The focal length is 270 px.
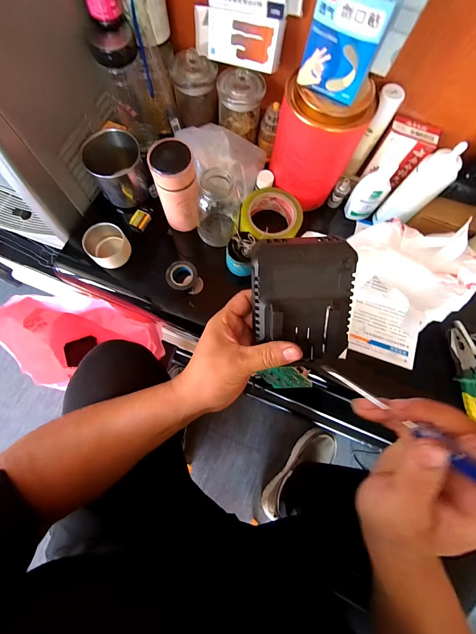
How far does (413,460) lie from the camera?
175mm

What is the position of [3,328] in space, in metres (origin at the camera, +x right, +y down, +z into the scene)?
(-0.433, 0.021, 0.478)

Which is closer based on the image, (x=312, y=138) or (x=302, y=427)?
(x=312, y=138)

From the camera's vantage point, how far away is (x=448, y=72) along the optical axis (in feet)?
1.172

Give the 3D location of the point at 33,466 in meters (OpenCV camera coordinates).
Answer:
(-0.206, 0.151, 0.264)

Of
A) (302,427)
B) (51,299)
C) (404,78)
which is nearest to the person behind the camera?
(404,78)

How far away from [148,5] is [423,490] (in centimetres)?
61.5

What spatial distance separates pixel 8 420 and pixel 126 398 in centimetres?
76.9

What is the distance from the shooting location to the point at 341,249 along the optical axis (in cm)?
23.0

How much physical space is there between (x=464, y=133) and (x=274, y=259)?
1.412ft

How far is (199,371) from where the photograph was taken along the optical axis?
0.259 meters

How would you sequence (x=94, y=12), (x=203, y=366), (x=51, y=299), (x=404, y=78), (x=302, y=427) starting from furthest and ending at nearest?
(x=302, y=427), (x=51, y=299), (x=404, y=78), (x=94, y=12), (x=203, y=366)

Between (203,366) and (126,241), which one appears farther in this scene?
(126,241)

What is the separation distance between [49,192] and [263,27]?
0.387m

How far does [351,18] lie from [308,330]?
1.032 feet

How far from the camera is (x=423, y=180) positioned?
1.316 ft

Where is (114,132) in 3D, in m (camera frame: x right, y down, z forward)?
(-0.197, -0.294, 0.412)

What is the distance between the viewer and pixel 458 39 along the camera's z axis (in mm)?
326

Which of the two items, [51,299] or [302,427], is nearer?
[51,299]

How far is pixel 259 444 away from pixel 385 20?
84.1cm

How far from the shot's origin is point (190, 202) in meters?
0.413

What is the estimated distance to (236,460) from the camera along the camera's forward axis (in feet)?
2.512

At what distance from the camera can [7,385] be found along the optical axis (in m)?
0.767
